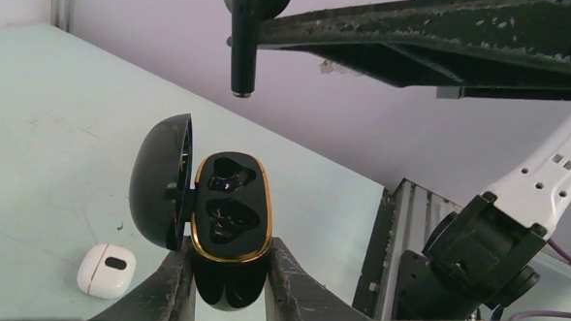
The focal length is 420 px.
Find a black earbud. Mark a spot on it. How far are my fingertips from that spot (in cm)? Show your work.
Where the fingertips would meet: at (235, 245), depth ≈ 14.9 cm
Black earbud: at (232, 176), depth ≈ 13.6 cm
Forward = object depth - fingertip depth = 13.6 - 14.9 = -1.3 cm
Right of the fingertips ≈ -0.1 cm
Down from the fingertips ≈ -2.4 cm
Straight-line distance = sqrt(forward^2 + right^2 + down^2) = sqrt((-1.3)^2 + (-0.1)^2 + (-2.4)^2) = 2.7 cm
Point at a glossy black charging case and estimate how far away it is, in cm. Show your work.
Position in the image: (223, 207)
Edges: (145, 139), (267, 269)
Size in the image = sqrt((267 - 145)^2 + (269 - 139)^2) = 178 px
Physical size ≈ 5.0 cm
Depth = focal length * physical size / size in the image = 420 * 5.0 / 178 = 11.8 cm
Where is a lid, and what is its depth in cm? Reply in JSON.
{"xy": [161, 175], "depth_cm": 10.6}
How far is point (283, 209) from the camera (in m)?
0.548
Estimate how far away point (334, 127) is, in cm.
71.8
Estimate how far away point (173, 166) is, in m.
0.108
